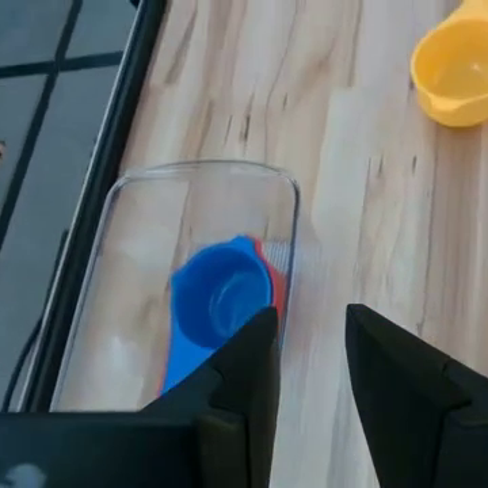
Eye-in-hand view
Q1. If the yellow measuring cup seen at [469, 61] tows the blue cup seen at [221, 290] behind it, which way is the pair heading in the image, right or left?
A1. right

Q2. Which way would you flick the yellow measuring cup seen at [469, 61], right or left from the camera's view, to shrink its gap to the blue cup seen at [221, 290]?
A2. left

